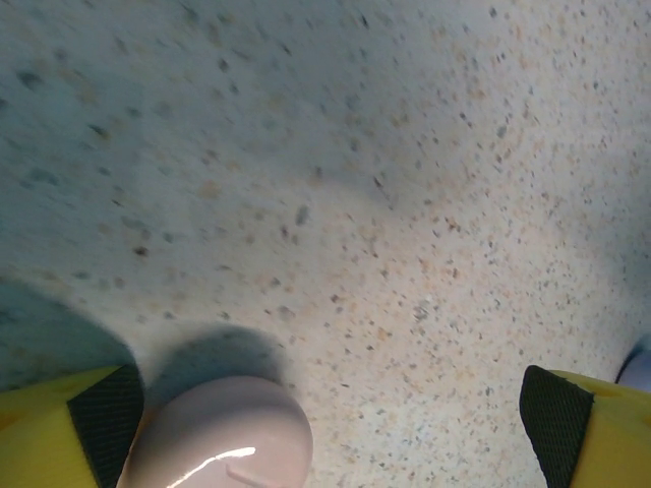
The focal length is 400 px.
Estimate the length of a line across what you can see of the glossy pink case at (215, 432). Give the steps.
Real size ≈ 4.3 cm
Edges: (141, 432), (311, 432)
Apparent size = 311 - 141 = 170 px
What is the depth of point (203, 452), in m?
0.087
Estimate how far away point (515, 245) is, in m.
0.166
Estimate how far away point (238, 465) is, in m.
0.092
